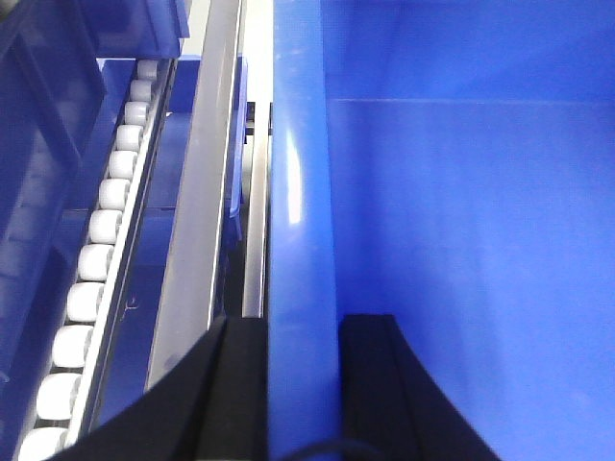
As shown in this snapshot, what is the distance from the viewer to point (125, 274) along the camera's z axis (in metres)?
0.41

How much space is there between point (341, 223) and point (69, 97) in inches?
11.22

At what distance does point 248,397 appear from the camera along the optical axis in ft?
0.28

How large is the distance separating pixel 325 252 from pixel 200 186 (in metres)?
0.29

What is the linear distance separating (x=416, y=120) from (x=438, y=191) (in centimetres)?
5.5

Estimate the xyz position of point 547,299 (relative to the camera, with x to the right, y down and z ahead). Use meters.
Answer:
(0.142, 0.050, 0.278)

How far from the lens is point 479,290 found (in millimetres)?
280

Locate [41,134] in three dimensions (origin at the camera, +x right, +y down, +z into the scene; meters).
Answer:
(-0.209, -0.062, 0.390)

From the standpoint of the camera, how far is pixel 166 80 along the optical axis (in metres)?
0.55

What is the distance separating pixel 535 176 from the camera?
31.0 centimetres

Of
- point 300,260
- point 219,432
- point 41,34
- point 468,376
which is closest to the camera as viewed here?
point 219,432

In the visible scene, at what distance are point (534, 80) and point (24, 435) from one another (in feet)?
1.34

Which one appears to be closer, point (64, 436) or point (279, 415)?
point (279, 415)

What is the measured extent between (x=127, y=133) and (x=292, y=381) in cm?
45.8

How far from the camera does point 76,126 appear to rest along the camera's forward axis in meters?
0.44

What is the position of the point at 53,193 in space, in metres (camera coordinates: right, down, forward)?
(-0.205, -0.015, 0.400)

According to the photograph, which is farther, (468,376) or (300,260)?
(468,376)

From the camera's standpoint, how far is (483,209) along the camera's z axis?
0.987 ft

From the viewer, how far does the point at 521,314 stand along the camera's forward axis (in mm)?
274

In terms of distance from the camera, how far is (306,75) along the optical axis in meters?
0.15

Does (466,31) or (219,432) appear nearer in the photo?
(219,432)

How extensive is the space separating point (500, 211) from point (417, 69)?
105mm

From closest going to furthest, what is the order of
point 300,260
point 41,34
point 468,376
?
point 300,260 < point 468,376 < point 41,34
